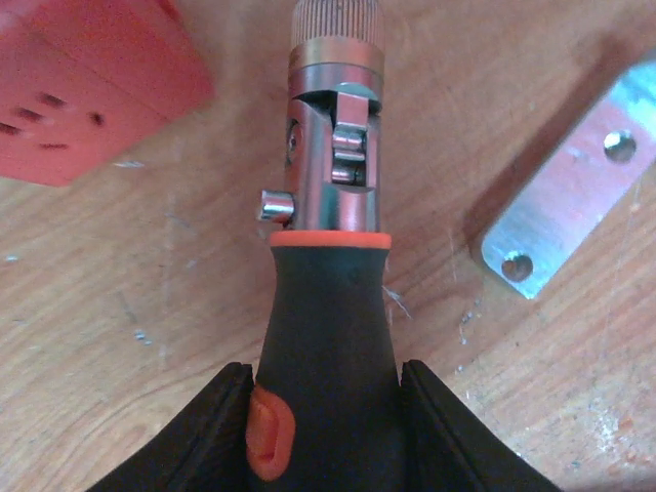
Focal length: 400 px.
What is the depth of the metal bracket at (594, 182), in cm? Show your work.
Actual size ~ 2.1 cm
Edges: (556, 148), (617, 202)
Apparent size = sqrt((617 - 556)**2 + (202 - 148)**2) = 81 px
Distance from the camera = focal length * actual size / apparent size = 400 * 2.1 / 81 = 10.4 cm
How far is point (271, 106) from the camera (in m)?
0.121
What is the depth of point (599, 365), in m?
0.110
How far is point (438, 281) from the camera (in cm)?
11.5
